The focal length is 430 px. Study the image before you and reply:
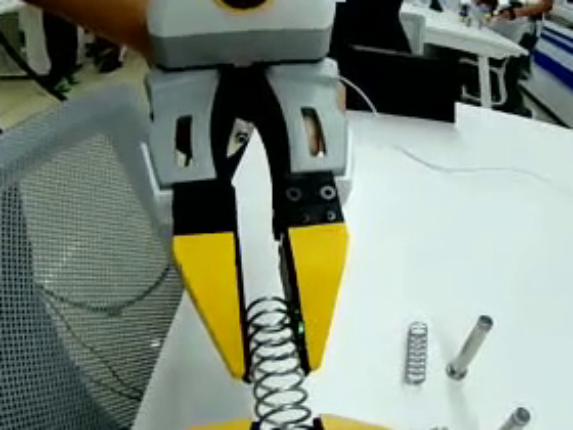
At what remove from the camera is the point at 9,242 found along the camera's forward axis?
240 mm

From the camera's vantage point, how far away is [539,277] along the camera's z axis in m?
0.397

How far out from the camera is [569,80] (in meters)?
3.175

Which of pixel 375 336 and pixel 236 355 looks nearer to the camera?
pixel 236 355

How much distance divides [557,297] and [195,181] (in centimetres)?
39.0

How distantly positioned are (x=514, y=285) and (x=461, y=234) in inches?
3.47

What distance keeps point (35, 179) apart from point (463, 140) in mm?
640

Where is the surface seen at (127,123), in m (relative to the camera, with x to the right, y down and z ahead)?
(-0.135, -0.078, 0.345)

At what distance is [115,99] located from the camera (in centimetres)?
32.9

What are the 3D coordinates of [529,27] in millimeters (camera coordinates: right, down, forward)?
(1537, -1191, 2242)

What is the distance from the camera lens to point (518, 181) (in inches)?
22.76

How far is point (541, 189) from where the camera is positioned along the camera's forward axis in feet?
1.863

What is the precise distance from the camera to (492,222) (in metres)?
0.479

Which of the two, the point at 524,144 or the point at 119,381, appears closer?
the point at 119,381

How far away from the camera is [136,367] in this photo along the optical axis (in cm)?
32.0

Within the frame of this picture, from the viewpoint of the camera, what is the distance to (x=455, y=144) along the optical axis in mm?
666

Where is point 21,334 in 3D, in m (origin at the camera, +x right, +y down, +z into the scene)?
(-0.173, 0.078, 0.236)

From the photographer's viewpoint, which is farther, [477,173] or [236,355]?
[477,173]

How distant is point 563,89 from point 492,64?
1.747m

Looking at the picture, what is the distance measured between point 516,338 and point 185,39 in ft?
1.120

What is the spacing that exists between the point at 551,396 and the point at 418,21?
1408mm

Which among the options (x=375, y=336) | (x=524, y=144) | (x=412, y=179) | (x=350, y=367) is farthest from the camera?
(x=524, y=144)

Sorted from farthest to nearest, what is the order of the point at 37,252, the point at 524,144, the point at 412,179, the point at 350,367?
the point at 524,144 > the point at 412,179 > the point at 350,367 > the point at 37,252
